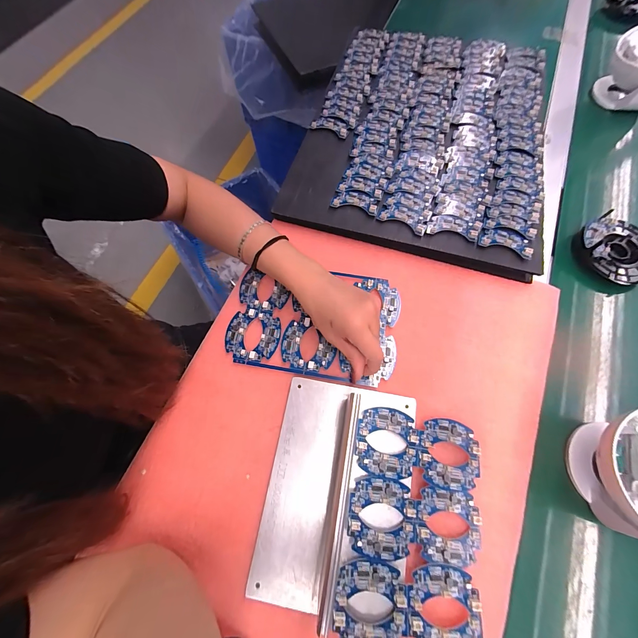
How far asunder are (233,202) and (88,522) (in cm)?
33.8

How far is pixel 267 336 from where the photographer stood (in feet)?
1.162

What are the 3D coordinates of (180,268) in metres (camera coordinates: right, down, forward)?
(-0.684, -0.247, 1.417)

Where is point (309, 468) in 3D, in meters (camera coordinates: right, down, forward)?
(-0.009, 0.155, 0.297)

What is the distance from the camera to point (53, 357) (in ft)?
0.568

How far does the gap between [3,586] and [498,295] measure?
1.656 feet

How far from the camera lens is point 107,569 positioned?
22.1 centimetres

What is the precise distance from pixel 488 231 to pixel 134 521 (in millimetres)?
526

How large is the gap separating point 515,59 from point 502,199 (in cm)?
34.0

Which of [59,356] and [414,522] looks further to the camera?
[414,522]

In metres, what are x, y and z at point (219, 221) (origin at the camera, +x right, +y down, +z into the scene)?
(-0.125, -0.123, 0.362)

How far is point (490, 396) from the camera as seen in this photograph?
327 mm

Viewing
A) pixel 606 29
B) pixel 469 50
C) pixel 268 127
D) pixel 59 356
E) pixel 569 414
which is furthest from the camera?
pixel 268 127

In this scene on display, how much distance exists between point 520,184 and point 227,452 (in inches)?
20.75

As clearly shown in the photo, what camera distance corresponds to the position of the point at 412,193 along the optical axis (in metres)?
0.406

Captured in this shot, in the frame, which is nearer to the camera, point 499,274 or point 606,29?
point 499,274

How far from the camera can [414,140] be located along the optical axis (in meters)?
0.449

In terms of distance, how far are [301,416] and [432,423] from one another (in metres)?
0.142

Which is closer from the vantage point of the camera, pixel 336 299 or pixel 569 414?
pixel 336 299

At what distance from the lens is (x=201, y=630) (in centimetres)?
19.3

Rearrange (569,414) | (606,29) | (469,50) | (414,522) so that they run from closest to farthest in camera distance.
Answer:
(414,522) < (569,414) < (469,50) < (606,29)

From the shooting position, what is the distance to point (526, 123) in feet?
1.508

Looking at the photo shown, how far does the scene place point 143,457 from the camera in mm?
312
